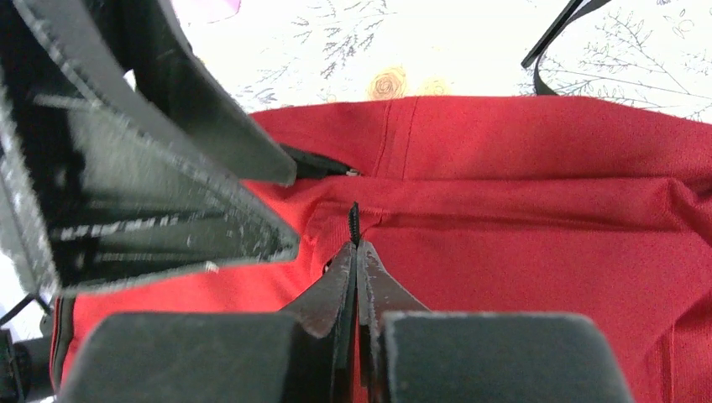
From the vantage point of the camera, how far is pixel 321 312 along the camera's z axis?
0.08 m

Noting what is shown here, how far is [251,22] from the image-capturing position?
0.37m

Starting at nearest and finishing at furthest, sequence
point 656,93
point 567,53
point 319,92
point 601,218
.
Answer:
point 601,218 → point 656,93 → point 567,53 → point 319,92

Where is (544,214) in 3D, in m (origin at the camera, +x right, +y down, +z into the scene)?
(0.088, 0.004, 0.172)

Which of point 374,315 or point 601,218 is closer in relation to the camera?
point 374,315

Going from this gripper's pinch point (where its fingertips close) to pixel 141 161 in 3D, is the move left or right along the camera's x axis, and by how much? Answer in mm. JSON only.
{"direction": "left", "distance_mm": 67}

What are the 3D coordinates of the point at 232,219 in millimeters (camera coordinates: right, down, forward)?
(-46, 5, 132)

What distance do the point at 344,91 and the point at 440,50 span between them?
0.09 meters

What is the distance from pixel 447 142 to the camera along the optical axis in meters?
0.21

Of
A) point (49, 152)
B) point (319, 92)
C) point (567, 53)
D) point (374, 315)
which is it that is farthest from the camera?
point (319, 92)

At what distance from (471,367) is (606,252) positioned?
158 millimetres

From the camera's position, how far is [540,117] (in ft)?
0.63

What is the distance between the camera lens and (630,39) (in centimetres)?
22.6

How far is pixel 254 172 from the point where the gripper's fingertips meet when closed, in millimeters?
83

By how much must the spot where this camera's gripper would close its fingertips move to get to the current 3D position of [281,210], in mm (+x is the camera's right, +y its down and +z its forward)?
(-45, -16, 66)

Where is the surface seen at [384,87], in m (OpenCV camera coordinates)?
(0.020, -0.097, 0.297)

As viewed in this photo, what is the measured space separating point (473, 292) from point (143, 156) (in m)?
0.14

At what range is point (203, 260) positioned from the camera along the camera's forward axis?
139 millimetres

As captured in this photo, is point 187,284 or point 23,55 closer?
point 23,55

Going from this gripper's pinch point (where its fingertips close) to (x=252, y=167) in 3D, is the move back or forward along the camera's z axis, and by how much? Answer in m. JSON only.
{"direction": "forward", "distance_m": 0.047}

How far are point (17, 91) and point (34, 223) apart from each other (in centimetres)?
3.7

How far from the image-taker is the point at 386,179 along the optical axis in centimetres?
21.0

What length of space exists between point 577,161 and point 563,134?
1.6 cm

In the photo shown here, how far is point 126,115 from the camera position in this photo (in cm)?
9.8

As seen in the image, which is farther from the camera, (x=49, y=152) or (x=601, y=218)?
(x=601, y=218)

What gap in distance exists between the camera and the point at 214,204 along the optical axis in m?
0.13

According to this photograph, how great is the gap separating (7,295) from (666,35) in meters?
0.77
